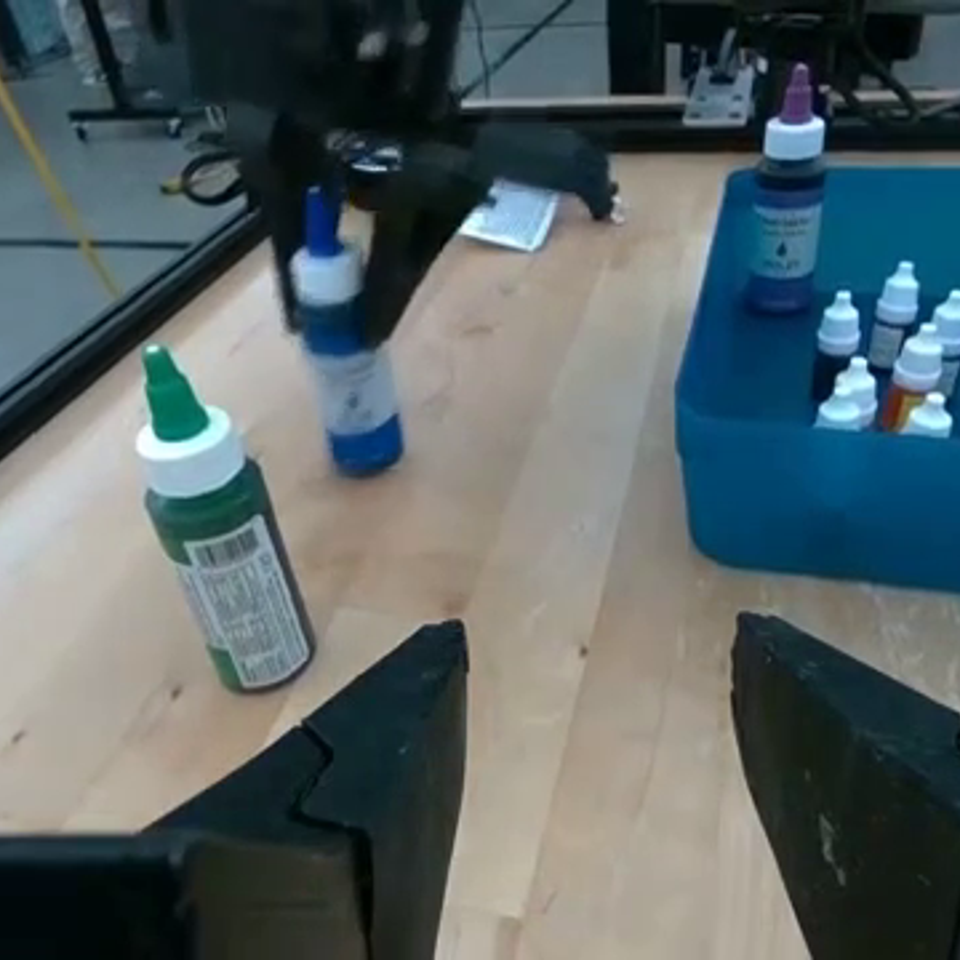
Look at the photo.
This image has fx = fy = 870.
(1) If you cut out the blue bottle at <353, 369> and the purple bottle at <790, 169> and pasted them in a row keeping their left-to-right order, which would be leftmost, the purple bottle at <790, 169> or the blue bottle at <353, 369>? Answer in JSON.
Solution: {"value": "the blue bottle"}
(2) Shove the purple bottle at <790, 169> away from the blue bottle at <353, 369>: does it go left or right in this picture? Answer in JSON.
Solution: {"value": "right"}
